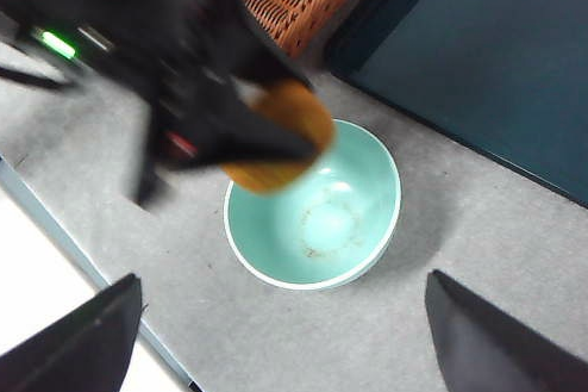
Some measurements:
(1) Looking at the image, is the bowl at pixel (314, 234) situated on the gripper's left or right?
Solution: Right.
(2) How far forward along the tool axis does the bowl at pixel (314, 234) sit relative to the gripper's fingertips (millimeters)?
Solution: Approximately 246 millimeters.
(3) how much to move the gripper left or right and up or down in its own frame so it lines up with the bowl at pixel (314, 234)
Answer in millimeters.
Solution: 23 millimeters right, 123 millimeters down.
